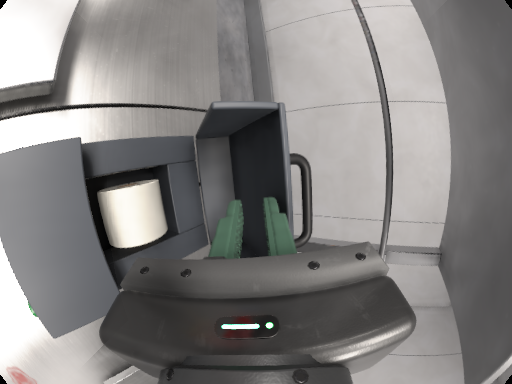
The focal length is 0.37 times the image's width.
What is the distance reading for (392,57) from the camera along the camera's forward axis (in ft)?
3.762

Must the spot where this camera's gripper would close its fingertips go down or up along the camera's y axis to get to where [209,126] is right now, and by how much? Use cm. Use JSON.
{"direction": "up", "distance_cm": 7.9}

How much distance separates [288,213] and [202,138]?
6.92 inches

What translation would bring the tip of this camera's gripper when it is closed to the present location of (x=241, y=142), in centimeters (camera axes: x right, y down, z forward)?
(-1.5, -7.4, 5.9)

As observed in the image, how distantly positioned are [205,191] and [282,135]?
6.57 inches

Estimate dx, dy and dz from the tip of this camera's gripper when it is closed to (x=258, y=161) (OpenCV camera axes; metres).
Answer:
(0.005, -0.044, 0.020)

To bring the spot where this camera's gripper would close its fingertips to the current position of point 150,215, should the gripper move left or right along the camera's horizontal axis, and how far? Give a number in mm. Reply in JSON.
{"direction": "left", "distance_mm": 109}

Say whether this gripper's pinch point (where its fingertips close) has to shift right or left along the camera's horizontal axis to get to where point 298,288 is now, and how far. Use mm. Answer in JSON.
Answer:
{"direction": "right", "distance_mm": 17}

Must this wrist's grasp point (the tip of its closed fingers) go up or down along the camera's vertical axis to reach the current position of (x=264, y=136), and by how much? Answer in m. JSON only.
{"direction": "up", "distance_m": 0.064}

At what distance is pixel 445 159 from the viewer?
3.603ft

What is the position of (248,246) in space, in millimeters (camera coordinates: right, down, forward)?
(-11, 78, 263)

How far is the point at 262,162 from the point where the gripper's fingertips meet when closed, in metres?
0.045

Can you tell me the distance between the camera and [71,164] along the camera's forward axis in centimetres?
10.3

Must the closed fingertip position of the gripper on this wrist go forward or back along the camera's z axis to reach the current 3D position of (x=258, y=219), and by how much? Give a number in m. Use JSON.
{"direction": "forward", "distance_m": 0.045}

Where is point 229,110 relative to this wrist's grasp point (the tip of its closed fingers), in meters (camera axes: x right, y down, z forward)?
(-0.016, -0.071, -0.041)

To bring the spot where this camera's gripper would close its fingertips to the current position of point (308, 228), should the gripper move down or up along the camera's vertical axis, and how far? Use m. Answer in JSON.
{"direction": "down", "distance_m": 0.020}

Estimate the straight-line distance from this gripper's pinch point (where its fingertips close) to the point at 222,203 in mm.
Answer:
126

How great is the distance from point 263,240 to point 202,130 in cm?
13.7

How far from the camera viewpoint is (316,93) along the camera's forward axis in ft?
5.547

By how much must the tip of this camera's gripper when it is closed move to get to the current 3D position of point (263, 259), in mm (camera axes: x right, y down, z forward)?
(6, 13, -90)
